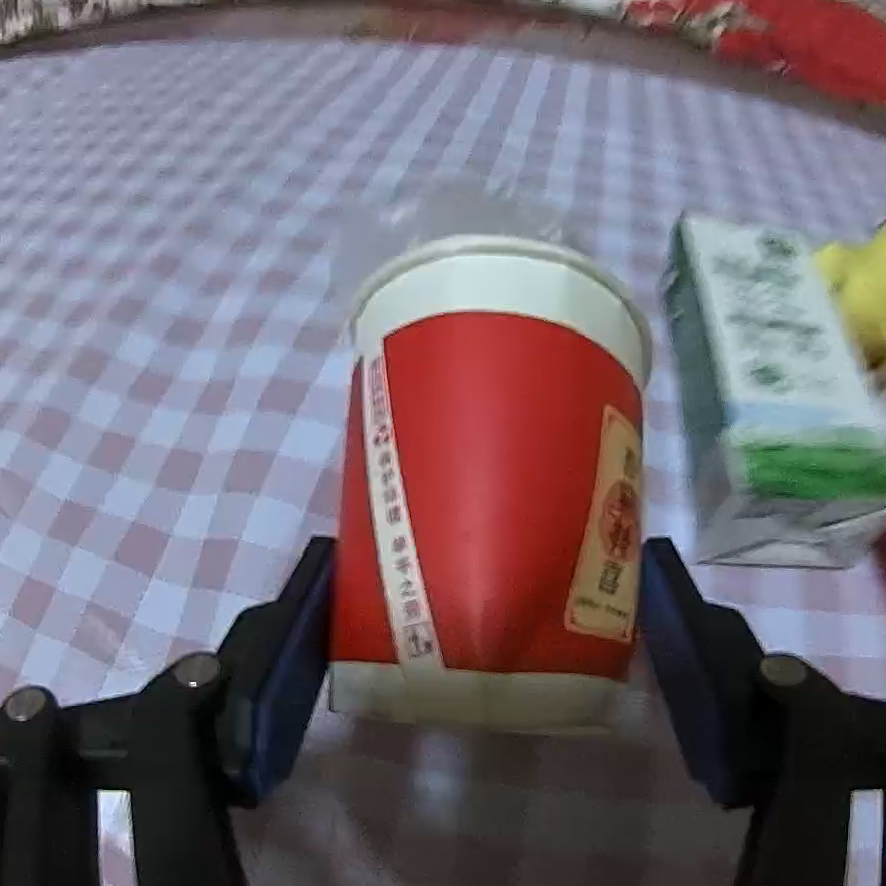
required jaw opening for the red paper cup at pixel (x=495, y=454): 5.5 cm
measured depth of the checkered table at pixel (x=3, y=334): 20.6 cm
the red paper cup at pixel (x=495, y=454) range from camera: 9.7 cm
